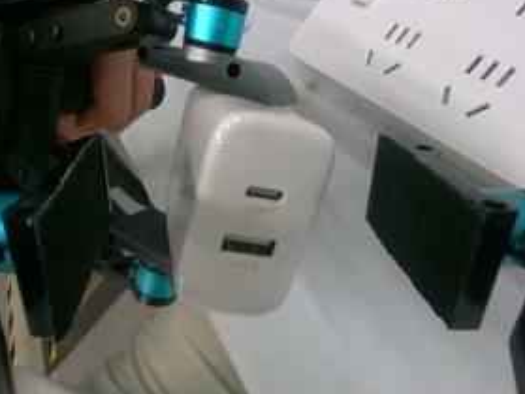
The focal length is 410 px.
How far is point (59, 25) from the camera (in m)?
0.125
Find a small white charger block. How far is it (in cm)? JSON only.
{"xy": [254, 153], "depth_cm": 8.5}
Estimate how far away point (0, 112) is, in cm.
14.2
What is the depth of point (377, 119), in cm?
21.0
